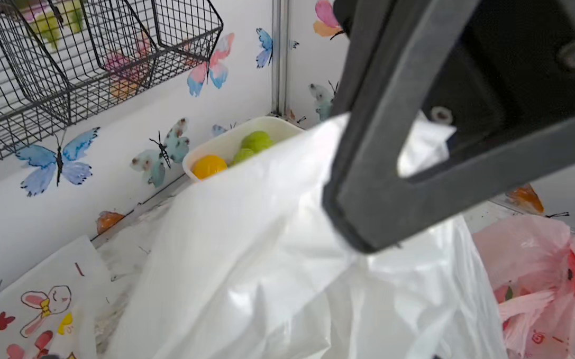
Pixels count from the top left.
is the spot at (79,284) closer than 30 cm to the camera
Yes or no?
No.
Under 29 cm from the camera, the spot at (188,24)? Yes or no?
No.
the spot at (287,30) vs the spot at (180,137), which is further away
spot at (287,30)
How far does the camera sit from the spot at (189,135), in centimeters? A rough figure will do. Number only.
72
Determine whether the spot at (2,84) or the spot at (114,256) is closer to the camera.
spot at (2,84)
